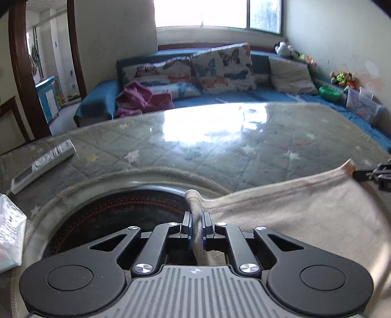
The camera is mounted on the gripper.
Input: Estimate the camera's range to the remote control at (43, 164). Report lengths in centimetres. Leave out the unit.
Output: 23.0
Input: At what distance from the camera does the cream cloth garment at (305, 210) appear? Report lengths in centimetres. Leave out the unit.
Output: 17.1
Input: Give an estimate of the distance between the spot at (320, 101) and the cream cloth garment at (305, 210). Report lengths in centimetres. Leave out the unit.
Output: 179.3
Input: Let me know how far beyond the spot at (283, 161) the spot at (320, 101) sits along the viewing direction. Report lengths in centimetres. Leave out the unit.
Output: 113.2
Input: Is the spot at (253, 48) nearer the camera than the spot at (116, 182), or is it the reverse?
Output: spot at (116, 182)
